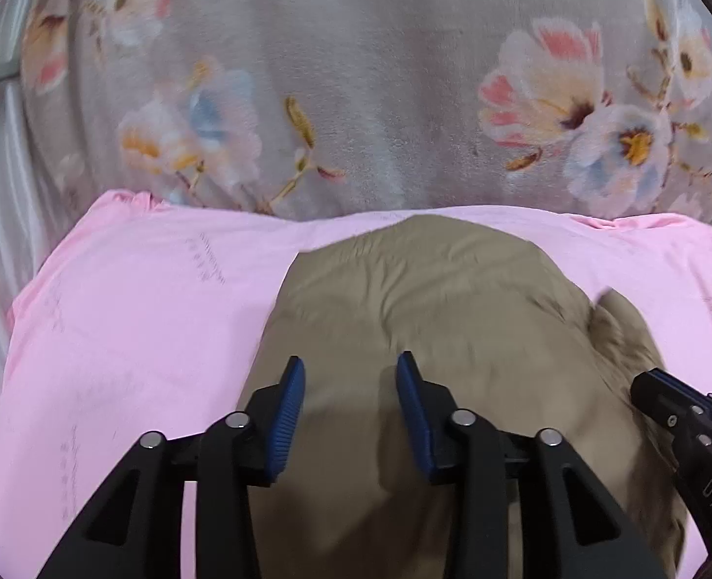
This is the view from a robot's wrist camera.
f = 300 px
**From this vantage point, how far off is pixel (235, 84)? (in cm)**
Around 28.3 cm

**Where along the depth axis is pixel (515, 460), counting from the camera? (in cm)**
Around 6.5 cm

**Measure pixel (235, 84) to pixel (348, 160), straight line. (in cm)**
Around 17.8 cm

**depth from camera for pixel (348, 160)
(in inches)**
Around 14.1 in

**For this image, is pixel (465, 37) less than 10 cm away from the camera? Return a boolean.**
False

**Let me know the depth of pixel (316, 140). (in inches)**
Around 13.4 in

